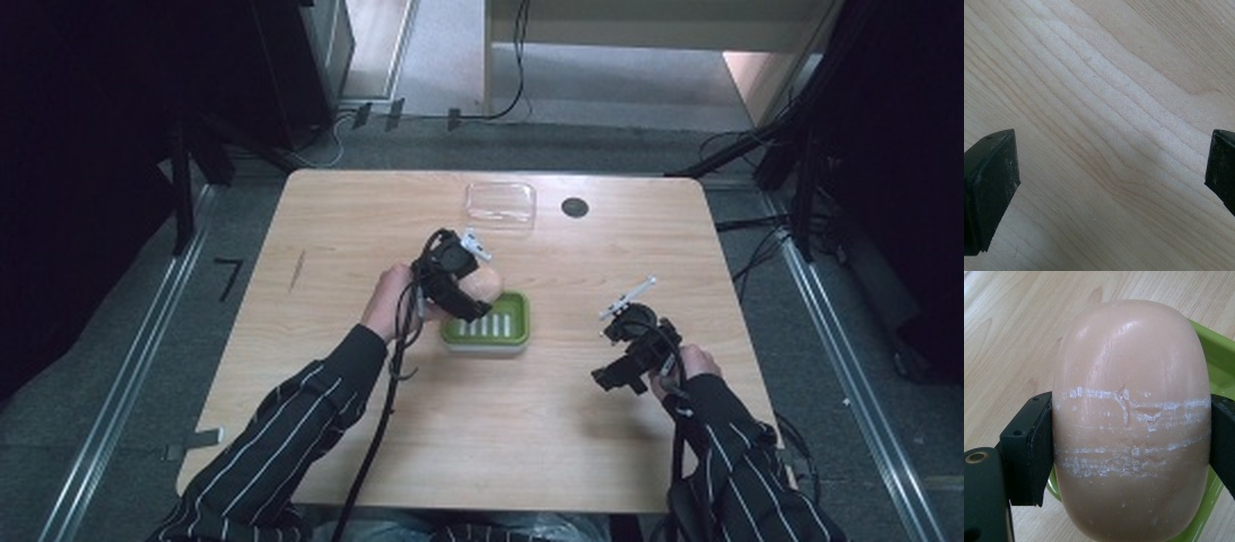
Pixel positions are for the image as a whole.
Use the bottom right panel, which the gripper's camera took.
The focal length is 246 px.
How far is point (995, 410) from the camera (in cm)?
18.1
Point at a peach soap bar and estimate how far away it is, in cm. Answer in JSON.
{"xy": [1131, 423], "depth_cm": 7.4}
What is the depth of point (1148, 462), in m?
0.07
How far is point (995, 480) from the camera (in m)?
0.06
